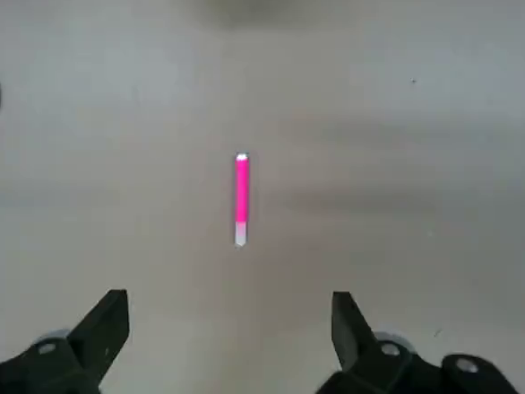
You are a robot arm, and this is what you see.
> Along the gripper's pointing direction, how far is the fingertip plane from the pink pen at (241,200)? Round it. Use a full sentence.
In the pointing direction, the distance still to close between the jaws and the pink pen at (241,200) is 0.34 meters.
